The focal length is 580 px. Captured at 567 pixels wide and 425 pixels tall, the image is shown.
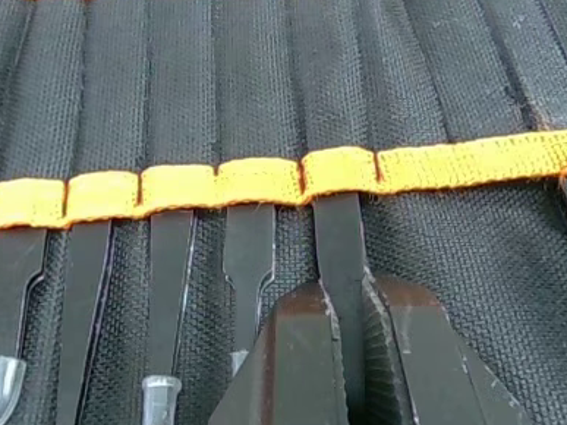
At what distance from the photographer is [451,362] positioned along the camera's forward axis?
6.7 centimetres

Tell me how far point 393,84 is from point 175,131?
4.8cm

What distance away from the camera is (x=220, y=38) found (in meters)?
0.139

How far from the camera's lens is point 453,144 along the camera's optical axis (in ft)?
0.387

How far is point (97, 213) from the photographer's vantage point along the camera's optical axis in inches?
4.41

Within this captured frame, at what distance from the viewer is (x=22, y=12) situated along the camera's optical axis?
14.4 cm

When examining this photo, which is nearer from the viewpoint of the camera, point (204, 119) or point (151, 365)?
point (151, 365)

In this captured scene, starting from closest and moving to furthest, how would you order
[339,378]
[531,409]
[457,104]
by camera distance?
[339,378] → [531,409] → [457,104]

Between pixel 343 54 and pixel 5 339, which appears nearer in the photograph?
pixel 5 339

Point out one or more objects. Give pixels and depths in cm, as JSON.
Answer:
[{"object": "slim black tweezer", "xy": [340, 245], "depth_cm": 10.5}]

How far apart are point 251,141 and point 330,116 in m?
0.017

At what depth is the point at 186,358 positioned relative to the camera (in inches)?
3.90

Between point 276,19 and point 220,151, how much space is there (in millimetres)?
41

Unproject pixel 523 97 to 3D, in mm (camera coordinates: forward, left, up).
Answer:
(125, -52, 25)

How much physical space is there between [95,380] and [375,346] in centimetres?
4.8

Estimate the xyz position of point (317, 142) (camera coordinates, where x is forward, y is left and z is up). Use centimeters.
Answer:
(11.9, -0.7, 1.4)

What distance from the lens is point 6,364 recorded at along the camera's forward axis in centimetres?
9.7

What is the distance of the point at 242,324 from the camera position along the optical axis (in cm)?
10.1
